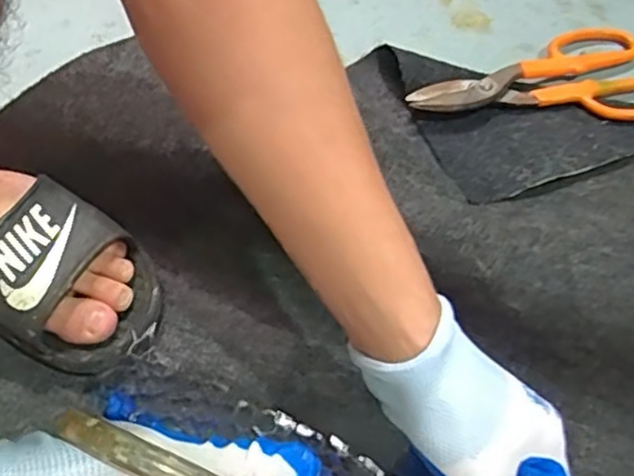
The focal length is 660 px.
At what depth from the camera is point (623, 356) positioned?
1.380 ft

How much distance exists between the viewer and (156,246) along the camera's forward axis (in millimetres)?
514

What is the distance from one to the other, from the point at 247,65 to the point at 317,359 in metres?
0.24

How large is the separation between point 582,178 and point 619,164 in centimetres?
3.9

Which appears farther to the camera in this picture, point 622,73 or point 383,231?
point 622,73

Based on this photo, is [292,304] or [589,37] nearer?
[292,304]

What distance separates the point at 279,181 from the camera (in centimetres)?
32.1

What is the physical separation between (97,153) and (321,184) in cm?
26.1

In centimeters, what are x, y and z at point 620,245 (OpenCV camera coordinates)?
(20.1, 0.5, 43.0)

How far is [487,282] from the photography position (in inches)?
16.83

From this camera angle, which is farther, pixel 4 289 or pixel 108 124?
pixel 108 124

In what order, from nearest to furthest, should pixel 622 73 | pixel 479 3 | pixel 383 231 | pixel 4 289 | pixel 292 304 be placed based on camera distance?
pixel 383 231 → pixel 4 289 → pixel 292 304 → pixel 622 73 → pixel 479 3

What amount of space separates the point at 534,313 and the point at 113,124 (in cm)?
33.1

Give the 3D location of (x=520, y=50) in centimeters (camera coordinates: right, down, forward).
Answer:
(20.5, -18.9, 64.6)

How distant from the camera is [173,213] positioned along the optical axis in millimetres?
509

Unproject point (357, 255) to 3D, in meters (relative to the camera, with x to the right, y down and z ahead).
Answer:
(0.020, 0.009, 0.322)

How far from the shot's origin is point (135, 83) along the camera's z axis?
499 mm

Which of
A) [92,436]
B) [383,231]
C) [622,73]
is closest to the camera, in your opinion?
[92,436]

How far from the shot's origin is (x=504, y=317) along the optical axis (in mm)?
433

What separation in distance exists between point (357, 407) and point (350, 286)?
0.15 metres

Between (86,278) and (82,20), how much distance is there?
1.128 feet

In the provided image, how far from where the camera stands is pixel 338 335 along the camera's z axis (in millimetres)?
481

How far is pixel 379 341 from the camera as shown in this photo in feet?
1.09
